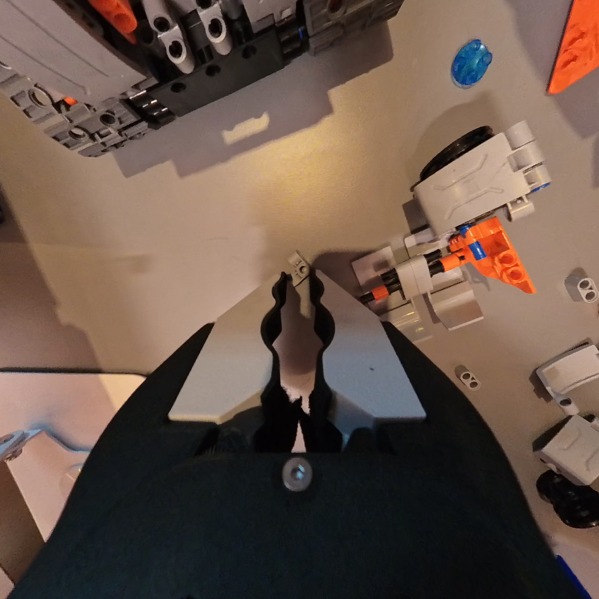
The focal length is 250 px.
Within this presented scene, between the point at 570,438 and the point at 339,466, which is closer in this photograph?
the point at 339,466

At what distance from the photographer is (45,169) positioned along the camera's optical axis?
0.149 meters

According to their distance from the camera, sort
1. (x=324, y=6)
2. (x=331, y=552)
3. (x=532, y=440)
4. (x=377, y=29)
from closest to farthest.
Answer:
1. (x=331, y=552)
2. (x=324, y=6)
3. (x=377, y=29)
4. (x=532, y=440)

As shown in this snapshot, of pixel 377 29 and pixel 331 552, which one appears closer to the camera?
pixel 331 552

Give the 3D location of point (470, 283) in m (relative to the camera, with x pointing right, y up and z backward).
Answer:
(0.102, 0.010, -0.150)

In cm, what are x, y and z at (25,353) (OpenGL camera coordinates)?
(-20.8, -4.1, -19.1)

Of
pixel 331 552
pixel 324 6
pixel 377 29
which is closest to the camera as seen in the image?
pixel 331 552

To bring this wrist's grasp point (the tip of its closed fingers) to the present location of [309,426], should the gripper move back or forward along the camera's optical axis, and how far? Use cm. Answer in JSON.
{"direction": "forward", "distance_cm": 4.2}

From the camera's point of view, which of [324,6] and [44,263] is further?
[44,263]

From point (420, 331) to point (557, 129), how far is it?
12.0 centimetres

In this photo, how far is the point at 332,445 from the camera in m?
0.165

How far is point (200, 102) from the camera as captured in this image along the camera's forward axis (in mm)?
120

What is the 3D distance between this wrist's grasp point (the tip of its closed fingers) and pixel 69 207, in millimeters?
148

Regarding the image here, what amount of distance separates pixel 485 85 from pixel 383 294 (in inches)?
4.38

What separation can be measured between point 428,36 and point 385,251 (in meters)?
0.100

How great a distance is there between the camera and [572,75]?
0.376 ft

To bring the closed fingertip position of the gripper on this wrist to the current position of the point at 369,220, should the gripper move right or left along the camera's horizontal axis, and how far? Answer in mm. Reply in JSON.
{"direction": "right", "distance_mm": 40}

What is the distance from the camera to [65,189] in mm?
152

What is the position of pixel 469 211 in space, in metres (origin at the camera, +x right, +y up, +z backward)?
(0.068, 0.036, -0.101)

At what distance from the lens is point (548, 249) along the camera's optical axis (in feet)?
0.462

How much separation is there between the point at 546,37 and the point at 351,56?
0.287ft

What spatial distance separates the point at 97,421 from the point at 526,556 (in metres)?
0.261

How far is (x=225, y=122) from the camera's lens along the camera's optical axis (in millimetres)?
135

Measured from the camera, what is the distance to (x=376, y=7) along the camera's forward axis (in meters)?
0.096

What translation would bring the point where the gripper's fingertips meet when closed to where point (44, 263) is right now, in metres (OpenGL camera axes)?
(-0.170, 0.008, -0.016)

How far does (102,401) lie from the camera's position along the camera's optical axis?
0.194 m

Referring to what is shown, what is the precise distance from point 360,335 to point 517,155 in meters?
0.086
